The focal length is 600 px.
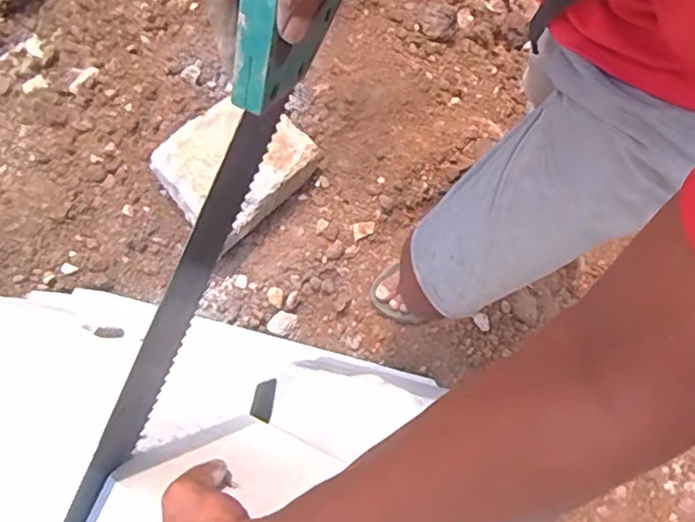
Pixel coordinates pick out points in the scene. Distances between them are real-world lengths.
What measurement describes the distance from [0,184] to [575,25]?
97.3 centimetres

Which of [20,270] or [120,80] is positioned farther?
[120,80]

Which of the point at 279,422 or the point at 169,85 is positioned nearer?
the point at 279,422

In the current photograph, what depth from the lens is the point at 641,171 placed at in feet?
1.610

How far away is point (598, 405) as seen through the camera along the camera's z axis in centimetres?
24.5

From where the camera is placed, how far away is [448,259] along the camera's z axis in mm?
573

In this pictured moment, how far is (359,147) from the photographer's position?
1.111m

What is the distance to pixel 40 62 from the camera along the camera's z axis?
1245 mm

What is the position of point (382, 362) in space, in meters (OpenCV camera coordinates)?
(0.059, 0.162, 1.005)

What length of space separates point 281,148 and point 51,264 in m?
0.432

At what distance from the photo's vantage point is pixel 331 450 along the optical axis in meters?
0.633

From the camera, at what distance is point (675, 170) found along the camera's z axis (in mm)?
475

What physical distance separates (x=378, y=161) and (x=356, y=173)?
0.046m

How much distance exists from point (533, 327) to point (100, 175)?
81.3cm

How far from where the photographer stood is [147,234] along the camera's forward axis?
1085mm

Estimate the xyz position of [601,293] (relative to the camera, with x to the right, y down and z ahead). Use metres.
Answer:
(0.117, 0.015, 0.272)

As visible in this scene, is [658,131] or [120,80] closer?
[658,131]

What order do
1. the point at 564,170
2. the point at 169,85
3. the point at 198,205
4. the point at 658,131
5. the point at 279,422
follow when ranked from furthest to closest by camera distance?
the point at 169,85
the point at 198,205
the point at 279,422
the point at 564,170
the point at 658,131

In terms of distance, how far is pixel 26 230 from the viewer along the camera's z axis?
1.054m

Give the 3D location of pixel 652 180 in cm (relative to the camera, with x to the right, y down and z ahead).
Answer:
(25.9, -6.8, 48.9)

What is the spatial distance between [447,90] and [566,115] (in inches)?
27.56

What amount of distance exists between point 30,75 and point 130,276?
51.3 cm

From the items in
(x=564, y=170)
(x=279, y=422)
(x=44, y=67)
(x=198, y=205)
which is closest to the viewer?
(x=564, y=170)
